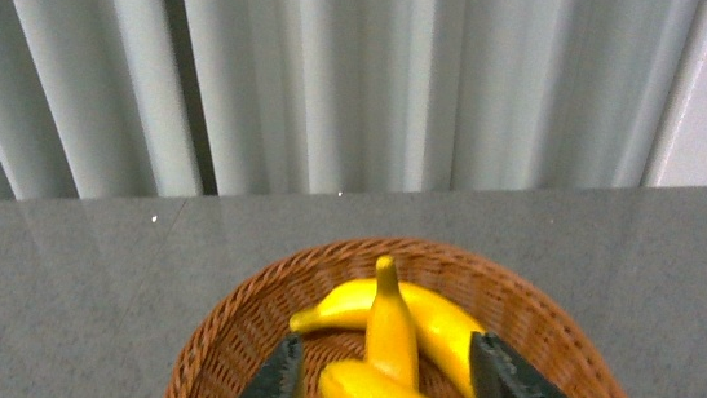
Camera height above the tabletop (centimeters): 29.9
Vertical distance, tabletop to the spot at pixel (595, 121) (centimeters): 7.4
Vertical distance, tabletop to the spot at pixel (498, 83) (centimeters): 12.2
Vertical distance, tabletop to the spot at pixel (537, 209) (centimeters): 0.0
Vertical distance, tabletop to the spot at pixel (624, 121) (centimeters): 7.7
